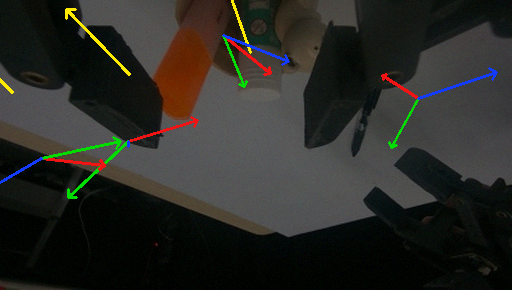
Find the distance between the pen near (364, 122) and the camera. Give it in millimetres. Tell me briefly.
Roughly 300mm.

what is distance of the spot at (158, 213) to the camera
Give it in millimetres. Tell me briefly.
About 1788mm.

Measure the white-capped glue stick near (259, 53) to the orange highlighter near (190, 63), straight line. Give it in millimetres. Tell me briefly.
40mm

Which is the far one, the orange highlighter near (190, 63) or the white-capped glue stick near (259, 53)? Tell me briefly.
I think the white-capped glue stick.

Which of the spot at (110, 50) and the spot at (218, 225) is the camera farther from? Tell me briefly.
The spot at (218, 225) is more distant.

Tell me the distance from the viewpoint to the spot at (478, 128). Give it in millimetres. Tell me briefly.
312mm.

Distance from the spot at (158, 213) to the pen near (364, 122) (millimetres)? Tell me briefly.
~1754mm

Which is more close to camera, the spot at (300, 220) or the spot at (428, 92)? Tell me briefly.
The spot at (428, 92) is nearer the lens.

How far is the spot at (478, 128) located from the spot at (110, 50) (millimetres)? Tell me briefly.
390mm

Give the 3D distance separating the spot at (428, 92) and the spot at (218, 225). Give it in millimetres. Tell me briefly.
It's about 1389mm.

